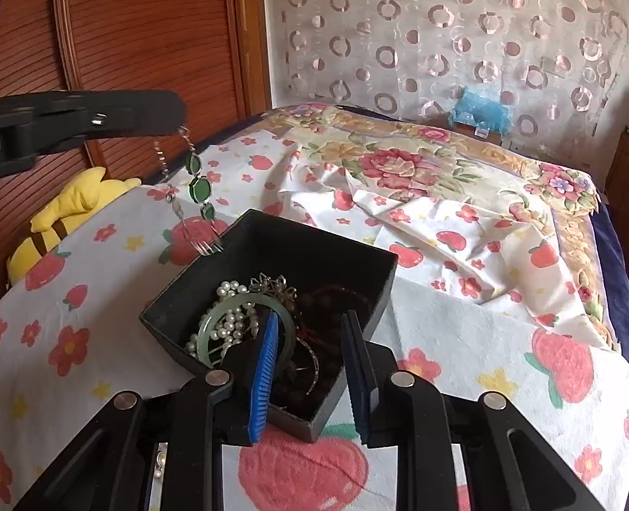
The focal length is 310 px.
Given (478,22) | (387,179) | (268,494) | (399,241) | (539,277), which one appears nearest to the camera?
(268,494)

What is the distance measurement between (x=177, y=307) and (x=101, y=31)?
2.936 feet

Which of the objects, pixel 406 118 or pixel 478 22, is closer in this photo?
pixel 478 22

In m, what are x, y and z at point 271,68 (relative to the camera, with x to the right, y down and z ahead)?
(-0.319, -1.385, 1.952)

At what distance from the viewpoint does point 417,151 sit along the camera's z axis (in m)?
1.032

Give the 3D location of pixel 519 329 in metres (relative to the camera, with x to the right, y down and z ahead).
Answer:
(0.173, 0.064, 0.210)

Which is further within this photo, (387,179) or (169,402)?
(387,179)

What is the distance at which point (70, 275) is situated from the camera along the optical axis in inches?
10.81

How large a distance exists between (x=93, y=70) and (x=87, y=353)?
32.33 inches

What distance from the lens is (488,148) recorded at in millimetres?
1011

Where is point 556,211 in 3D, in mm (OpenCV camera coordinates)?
(798, -136, 769)

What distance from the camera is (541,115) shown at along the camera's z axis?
4.210 feet

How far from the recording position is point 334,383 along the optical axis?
0.141 metres

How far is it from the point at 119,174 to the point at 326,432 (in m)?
0.957

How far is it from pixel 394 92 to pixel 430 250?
1488mm

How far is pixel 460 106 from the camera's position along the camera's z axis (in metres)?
1.542

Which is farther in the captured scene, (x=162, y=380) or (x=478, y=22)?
(x=478, y=22)

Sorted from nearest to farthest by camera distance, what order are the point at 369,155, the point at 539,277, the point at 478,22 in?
the point at 539,277 → the point at 369,155 → the point at 478,22

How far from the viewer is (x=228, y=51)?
3.276 ft

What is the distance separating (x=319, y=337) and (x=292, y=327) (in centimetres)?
2.7

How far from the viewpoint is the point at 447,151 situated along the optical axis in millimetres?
1023

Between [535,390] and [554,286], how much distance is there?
1.404 feet

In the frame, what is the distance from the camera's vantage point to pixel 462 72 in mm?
1424
